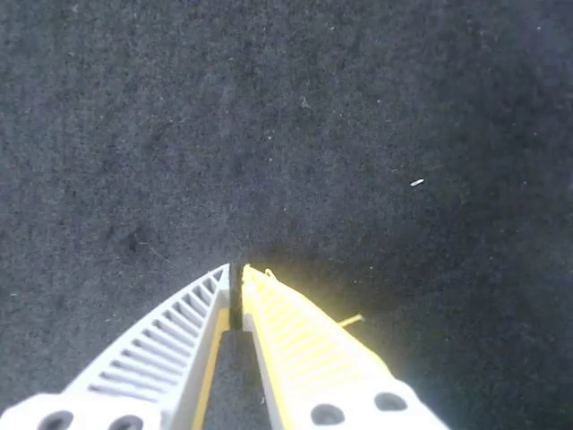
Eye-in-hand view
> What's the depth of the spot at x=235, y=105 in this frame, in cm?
15.3
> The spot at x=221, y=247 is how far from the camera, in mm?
147
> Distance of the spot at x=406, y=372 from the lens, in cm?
13.6
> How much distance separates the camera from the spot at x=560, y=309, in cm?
13.4
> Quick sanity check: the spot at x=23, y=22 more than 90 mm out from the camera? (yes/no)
yes
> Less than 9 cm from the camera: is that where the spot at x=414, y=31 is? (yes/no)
no
